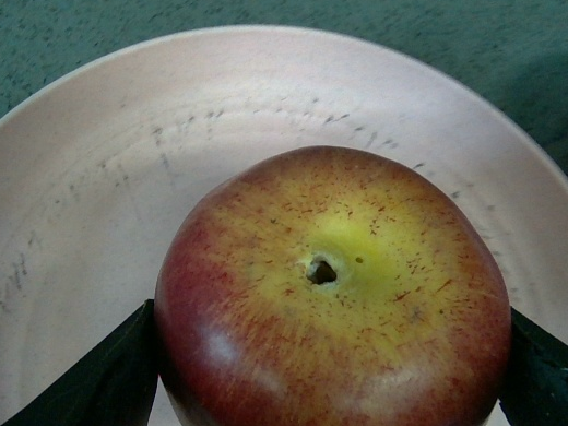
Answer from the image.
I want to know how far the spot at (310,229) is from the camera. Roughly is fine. ~8 cm
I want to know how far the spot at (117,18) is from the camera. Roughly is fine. ~20 cm
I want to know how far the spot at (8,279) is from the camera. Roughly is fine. ~14 cm
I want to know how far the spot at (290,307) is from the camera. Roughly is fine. ~7 cm
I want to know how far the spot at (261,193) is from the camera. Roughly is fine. ~8 cm
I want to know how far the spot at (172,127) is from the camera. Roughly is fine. ~17 cm
